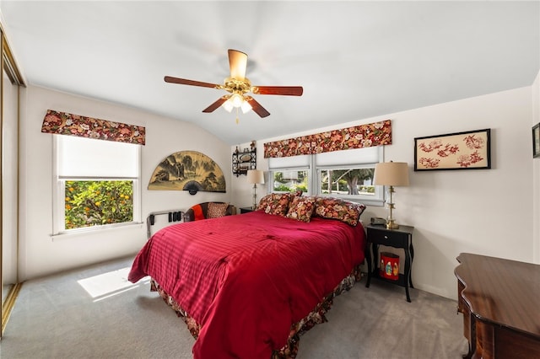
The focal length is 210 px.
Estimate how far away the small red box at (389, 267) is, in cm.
248.6
